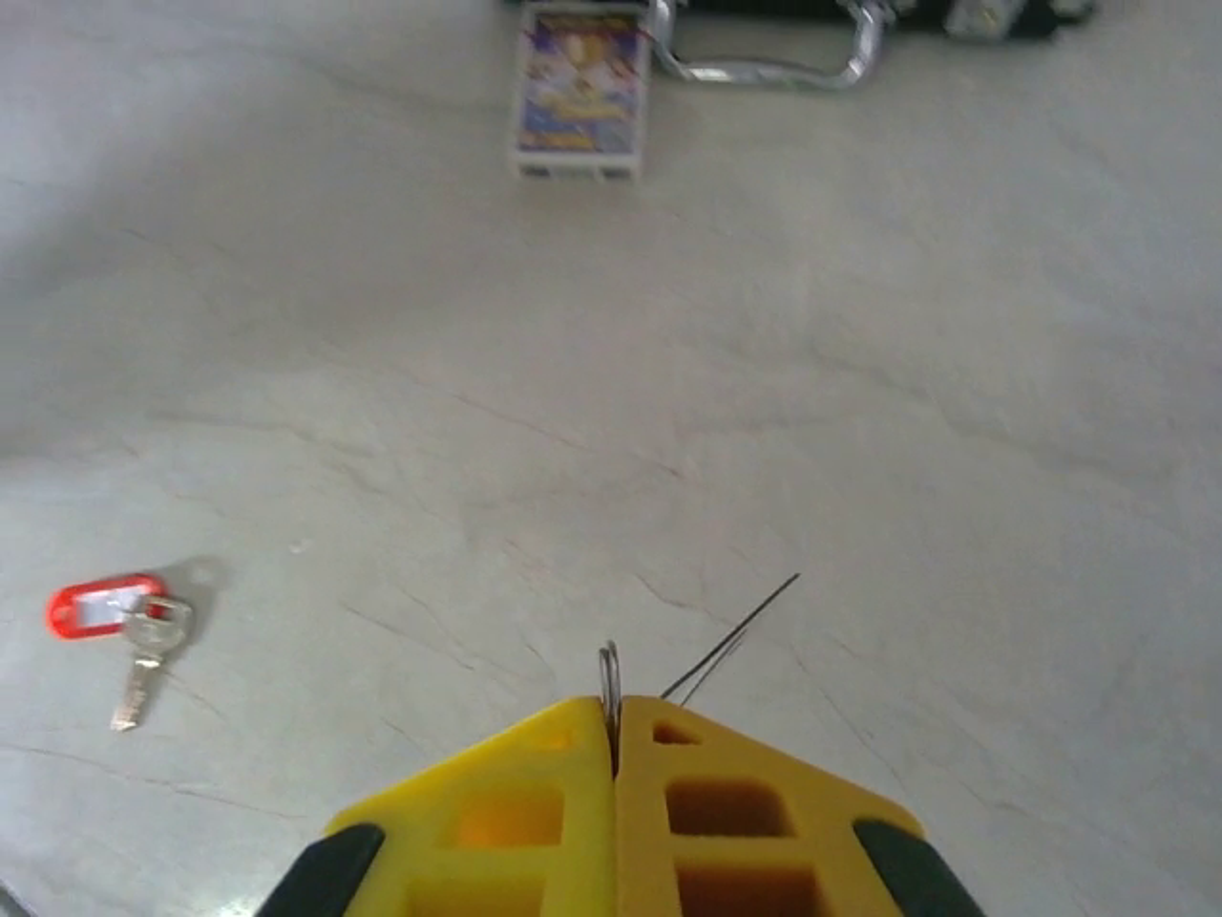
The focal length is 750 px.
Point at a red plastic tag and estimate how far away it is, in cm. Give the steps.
Position in the image: (86, 610)
Edge pixels: (101, 582), (110, 633)
Size in pixels = sqrt((110 - 101)**2 + (633 - 582)**2) = 52 px
Actual size ~ 2.1 cm
Depth = focal length * actual size / size in pixels = 750 * 2.1 / 52 = 30.3 cm
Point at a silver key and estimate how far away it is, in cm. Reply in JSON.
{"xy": [159, 635], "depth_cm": 30.3}
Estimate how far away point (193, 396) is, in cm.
33.4
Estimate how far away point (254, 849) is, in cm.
28.2
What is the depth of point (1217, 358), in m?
0.318
